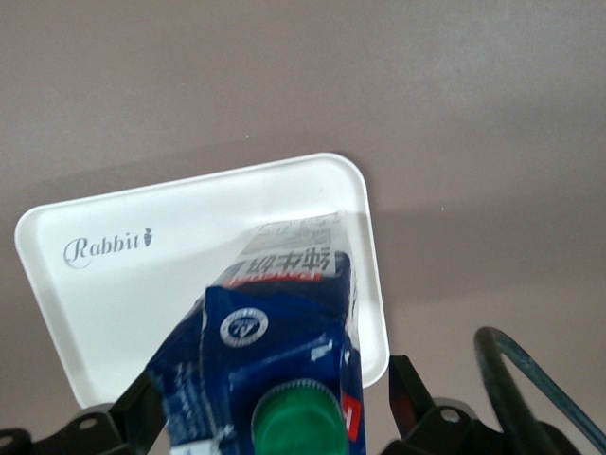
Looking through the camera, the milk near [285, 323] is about 13 cm away.
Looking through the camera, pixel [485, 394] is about 36 cm away.
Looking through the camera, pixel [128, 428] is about 11 cm away.
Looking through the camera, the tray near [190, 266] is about 32 cm away.
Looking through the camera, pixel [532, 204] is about 31 cm away.
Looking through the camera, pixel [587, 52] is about 28 cm away.
